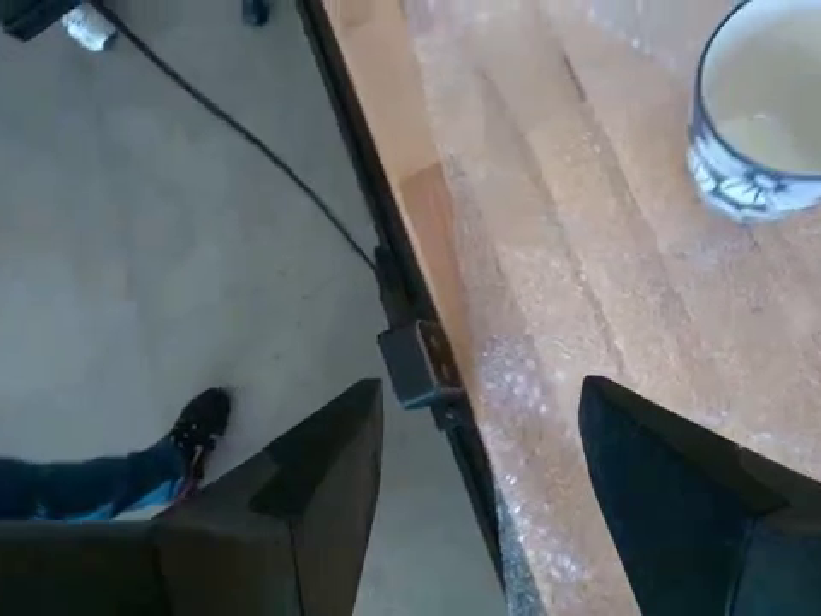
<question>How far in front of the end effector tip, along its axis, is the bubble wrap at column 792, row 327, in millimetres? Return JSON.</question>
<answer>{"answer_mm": 178}</answer>
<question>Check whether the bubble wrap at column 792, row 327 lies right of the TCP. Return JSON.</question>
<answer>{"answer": true}</answer>
